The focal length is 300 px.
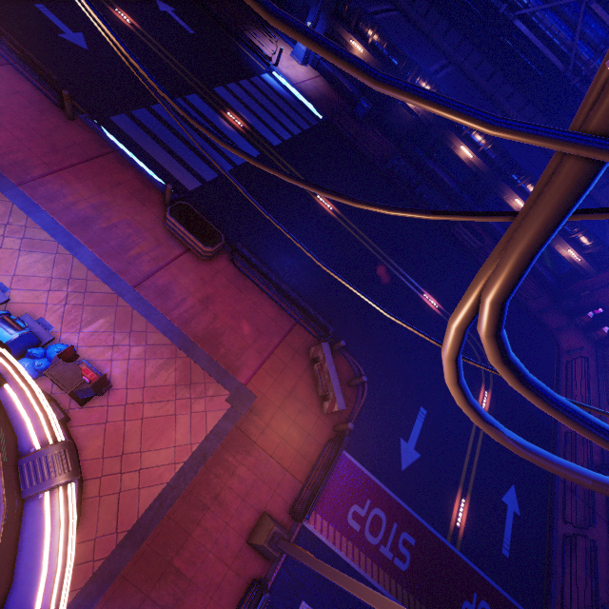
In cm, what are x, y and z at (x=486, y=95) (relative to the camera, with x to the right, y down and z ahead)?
(1079, -1237, 1803)

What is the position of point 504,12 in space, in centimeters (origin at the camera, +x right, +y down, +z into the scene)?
(980, -1427, 1490)

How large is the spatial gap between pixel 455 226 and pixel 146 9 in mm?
22379

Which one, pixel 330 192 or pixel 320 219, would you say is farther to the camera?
pixel 320 219

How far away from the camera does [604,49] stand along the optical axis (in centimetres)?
1448

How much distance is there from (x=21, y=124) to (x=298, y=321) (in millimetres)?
12368

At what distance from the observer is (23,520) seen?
3867 mm

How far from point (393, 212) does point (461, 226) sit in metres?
20.2

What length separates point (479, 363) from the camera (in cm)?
348

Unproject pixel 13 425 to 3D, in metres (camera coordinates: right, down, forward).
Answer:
(-4.00, 1.67, 4.19)

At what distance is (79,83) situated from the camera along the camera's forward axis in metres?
13.1

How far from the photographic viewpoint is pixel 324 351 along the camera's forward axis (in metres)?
11.4

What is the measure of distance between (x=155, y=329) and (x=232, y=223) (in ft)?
19.2

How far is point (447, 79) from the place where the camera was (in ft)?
52.4

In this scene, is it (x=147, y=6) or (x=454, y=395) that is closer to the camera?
(x=454, y=395)

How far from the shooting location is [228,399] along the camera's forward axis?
10.0 m

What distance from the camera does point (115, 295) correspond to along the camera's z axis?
9.91m

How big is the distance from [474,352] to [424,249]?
6675 mm

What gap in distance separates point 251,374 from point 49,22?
18294 mm

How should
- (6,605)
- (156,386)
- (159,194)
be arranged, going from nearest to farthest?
(6,605) → (156,386) → (159,194)

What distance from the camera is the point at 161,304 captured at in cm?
1042

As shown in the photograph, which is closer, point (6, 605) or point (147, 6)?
point (6, 605)

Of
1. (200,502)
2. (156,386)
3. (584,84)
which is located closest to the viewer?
(200,502)
